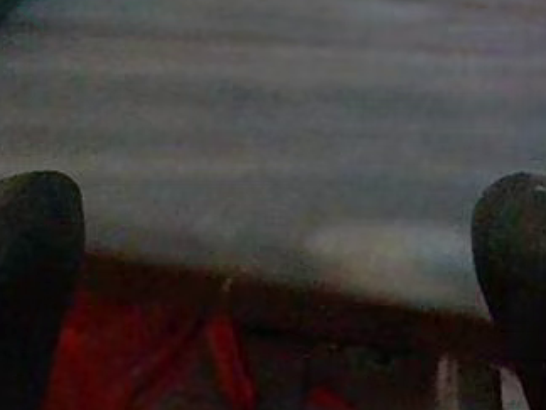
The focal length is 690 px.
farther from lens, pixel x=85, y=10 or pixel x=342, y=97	pixel x=85, y=10
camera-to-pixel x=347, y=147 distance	6.8 inches
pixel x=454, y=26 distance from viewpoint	8.4 inches
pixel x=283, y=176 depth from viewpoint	6.6 inches
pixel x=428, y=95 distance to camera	7.4 inches
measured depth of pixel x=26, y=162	6.7 inches
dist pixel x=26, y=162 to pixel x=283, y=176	2.5 inches
